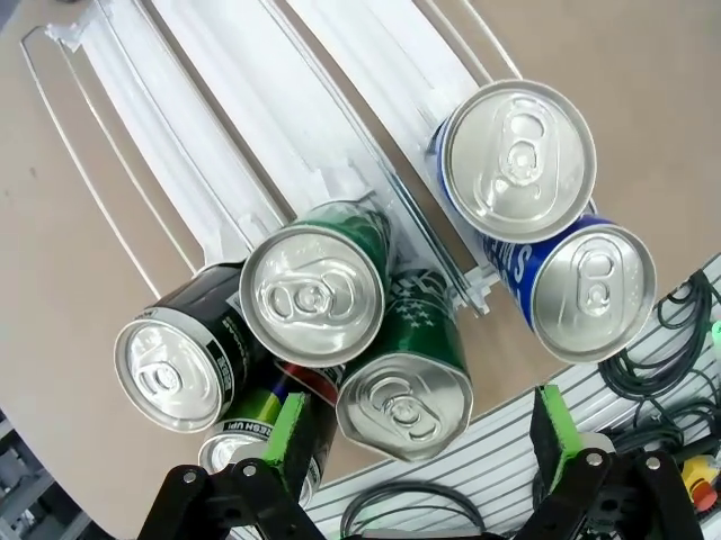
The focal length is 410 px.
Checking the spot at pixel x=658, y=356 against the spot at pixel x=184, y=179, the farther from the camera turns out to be the spot at pixel x=658, y=356.
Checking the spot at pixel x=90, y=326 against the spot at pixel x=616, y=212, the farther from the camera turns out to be the spot at pixel x=90, y=326.
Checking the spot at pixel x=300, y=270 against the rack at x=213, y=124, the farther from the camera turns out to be the rack at x=213, y=124.
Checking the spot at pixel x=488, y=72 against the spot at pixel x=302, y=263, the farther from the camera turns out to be the spot at pixel x=488, y=72.
